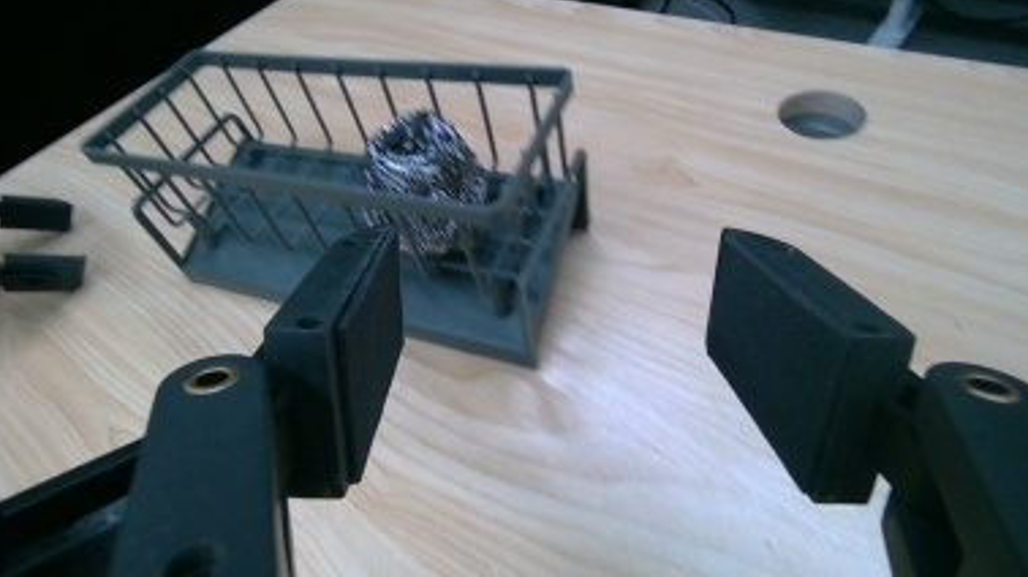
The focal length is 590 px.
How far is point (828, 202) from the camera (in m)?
0.316
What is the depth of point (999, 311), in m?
0.258
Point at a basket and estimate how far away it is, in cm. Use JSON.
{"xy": [262, 156], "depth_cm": 37.2}
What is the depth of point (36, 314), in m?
0.370
